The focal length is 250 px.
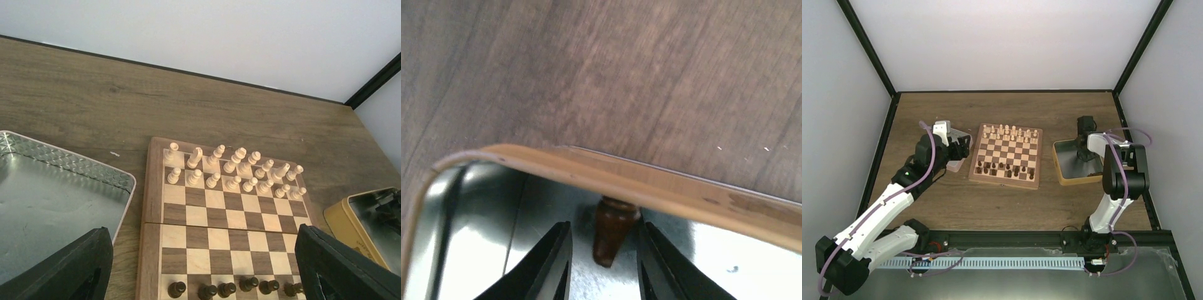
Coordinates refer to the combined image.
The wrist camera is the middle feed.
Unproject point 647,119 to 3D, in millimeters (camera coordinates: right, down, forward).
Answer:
(19, -13, 101)

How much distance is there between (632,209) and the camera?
86 mm

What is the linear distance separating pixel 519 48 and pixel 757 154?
11.1 cm

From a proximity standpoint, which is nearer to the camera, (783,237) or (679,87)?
(783,237)

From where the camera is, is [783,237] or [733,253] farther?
[733,253]

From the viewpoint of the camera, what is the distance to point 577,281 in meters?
0.108

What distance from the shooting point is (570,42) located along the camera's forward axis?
0.108m

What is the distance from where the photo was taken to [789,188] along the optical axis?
3.50 inches

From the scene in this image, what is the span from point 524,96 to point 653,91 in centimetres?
5.9

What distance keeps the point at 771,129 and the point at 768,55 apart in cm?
2.8

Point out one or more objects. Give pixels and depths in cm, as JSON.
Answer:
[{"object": "yellow tin", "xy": [589, 168], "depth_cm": 5.6}]

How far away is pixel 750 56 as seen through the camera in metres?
0.091

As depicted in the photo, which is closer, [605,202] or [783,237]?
[783,237]

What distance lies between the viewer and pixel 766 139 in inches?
3.57

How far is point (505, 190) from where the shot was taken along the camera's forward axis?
109mm

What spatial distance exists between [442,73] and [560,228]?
4.03 inches

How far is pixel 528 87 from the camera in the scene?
0.113m

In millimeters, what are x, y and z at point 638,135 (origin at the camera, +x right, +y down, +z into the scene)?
(16, -6, 101)
